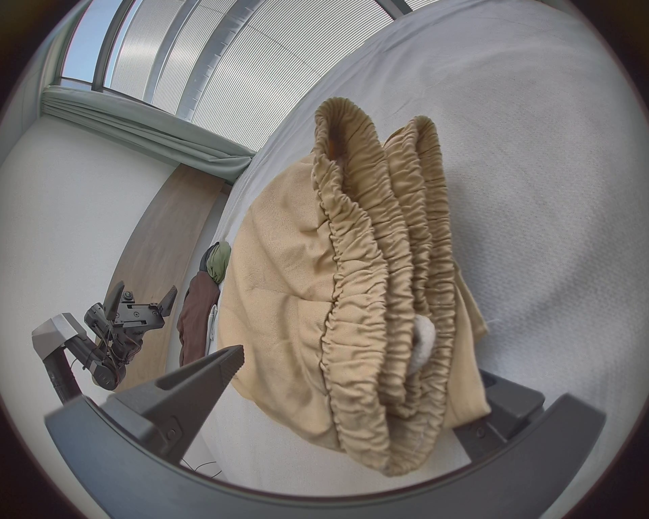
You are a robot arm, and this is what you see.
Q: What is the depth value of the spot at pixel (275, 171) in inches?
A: 14.5 in
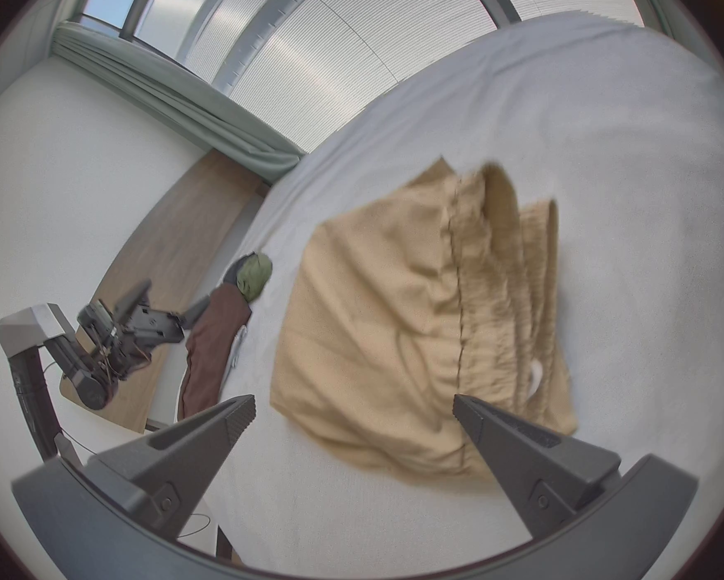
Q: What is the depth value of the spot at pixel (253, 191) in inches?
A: 45.6 in
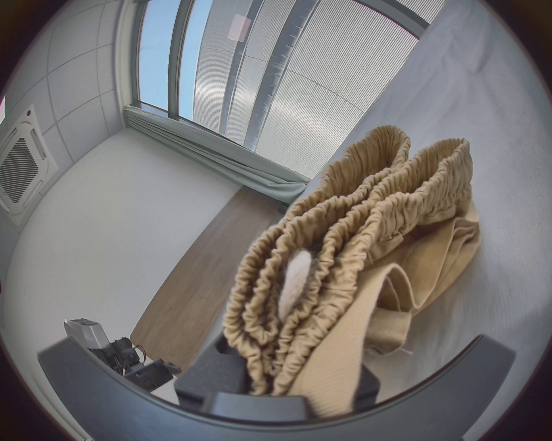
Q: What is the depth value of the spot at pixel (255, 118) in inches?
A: 38.7 in
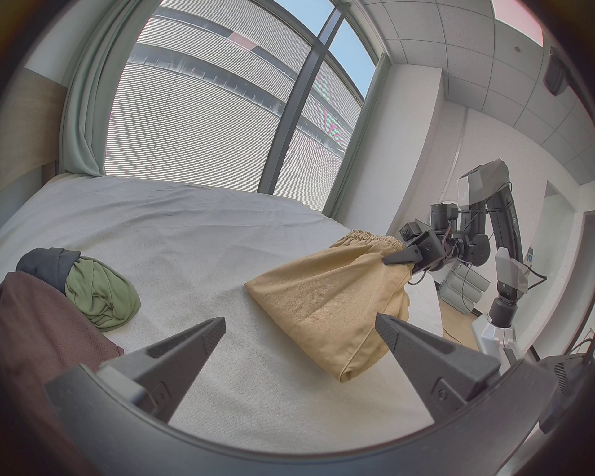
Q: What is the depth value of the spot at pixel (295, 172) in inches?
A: 63.3 in
